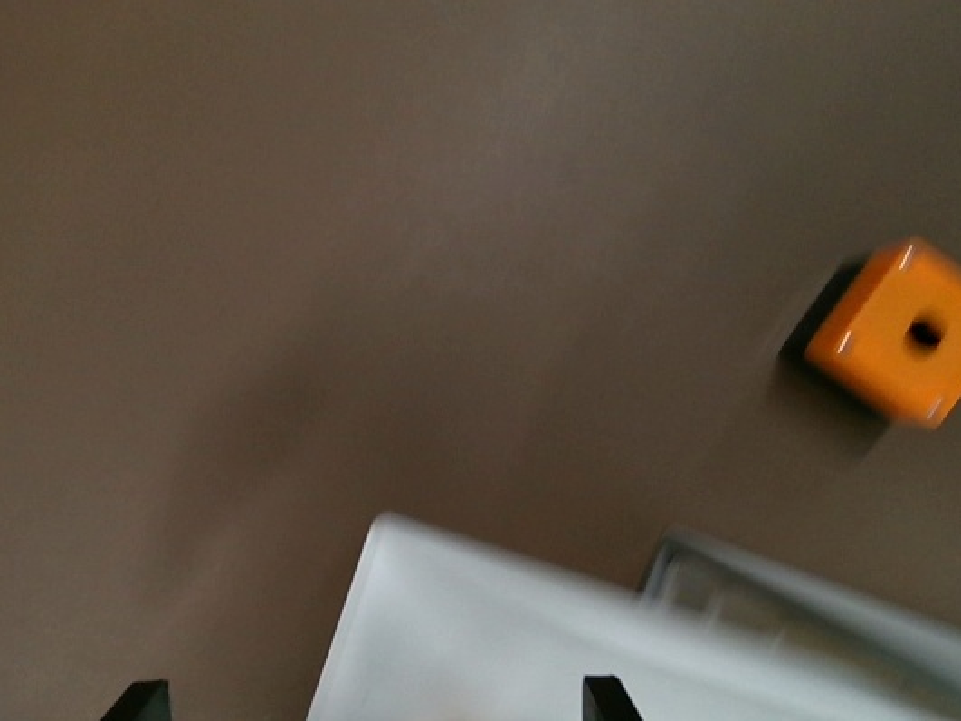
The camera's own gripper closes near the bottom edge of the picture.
(1) What is the orange box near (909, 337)'s position relative to the fingertips, in the tool frame?
Solution: right by 0.292 meters, then up by 0.088 meters, then forward by 0.244 meters
